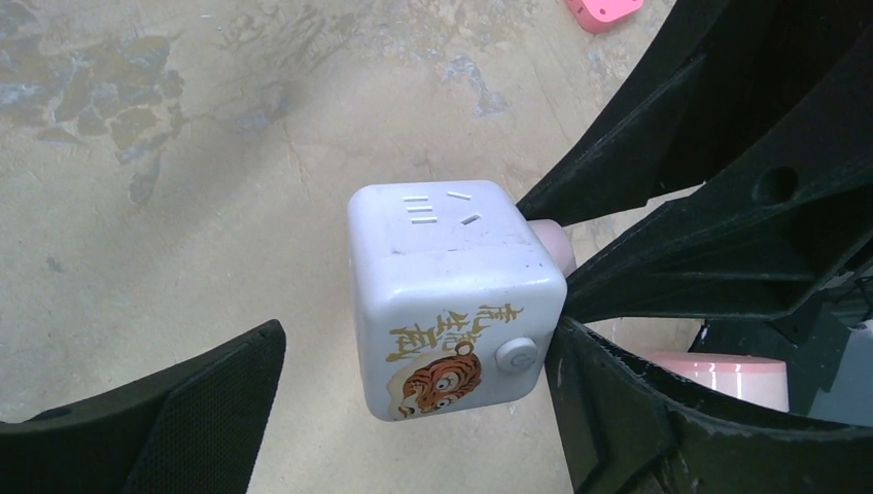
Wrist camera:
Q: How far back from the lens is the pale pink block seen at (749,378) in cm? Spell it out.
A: Twenty-six centimetres.
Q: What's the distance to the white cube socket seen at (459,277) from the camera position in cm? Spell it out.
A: Eleven centimetres.
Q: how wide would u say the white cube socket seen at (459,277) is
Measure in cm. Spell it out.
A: Six centimetres.
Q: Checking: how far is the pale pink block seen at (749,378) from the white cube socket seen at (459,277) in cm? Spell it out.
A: Twenty-four centimetres.
